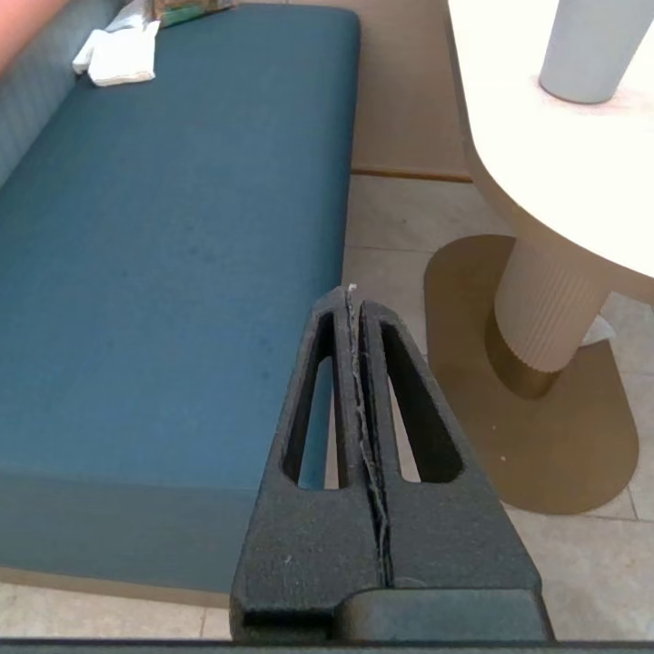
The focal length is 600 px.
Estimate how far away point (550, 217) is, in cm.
36.5
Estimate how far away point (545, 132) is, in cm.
43.4
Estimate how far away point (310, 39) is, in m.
1.181
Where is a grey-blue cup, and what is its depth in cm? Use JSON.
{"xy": [579, 64], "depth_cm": 44.4}
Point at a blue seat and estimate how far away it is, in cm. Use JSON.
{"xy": [50, 432], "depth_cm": 57.7}
